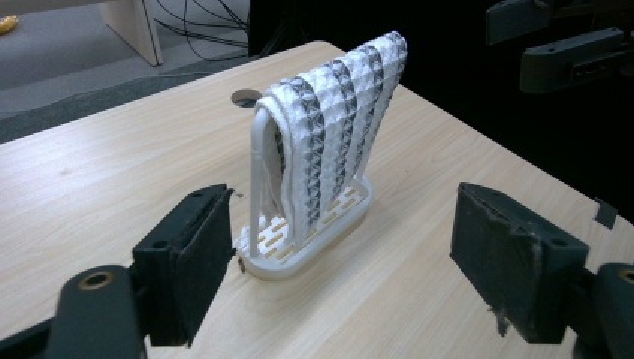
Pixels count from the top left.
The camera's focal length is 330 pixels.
Query: How far off is the spot at x=301, y=87 from the cloth seen at x=337, y=127?
[a] 0.018 metres
[b] 0.036 metres
[c] 0.075 metres
Result: [b] 0.036 metres
Query: Report the depth value at the cloth seen at x=337, y=127.
[a] 0.208 metres
[b] 0.129 metres
[c] 0.081 metres
[d] 0.333 metres
Result: [a] 0.208 metres
Query: For this image, is the camera closer to the spot at x=39, y=35 or not, when compared with the spot at x=232, y=269?
[a] No
[b] Yes
Result: [a] No
Query: Camera-to-spot at x=193, y=48 range?
[a] 2.720 metres
[b] 1.718 metres
Result: [b] 1.718 metres
Query: Can you tell me whether the spot at x=174, y=195 or the spot at x=120, y=57 is closer to the camera?
[a] the spot at x=120, y=57
[b] the spot at x=174, y=195
Result: [b] the spot at x=174, y=195
Query: I need to know: is the spot at x=301, y=87 over 0.3 metres from the camera?
[a] No
[b] Yes
Result: [a] No
Query: The spot at x=39, y=35 and the spot at x=174, y=195: distance?
[a] 3.612 metres
[b] 6.861 metres
[c] 1.902 metres
Result: [c] 1.902 metres
